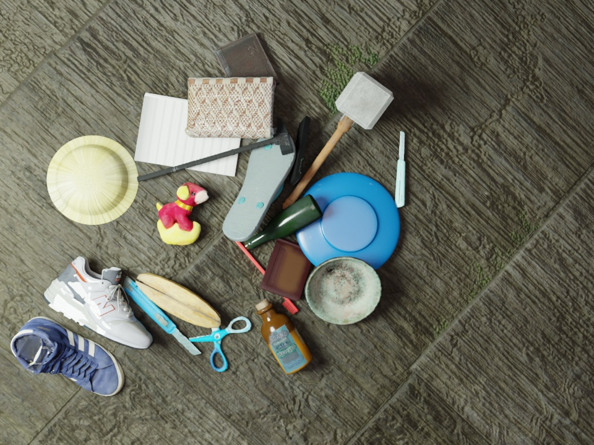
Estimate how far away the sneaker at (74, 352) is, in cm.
111.1
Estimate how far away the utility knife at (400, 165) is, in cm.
122.2
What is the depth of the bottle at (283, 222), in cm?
117.5
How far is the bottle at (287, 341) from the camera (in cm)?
117.1
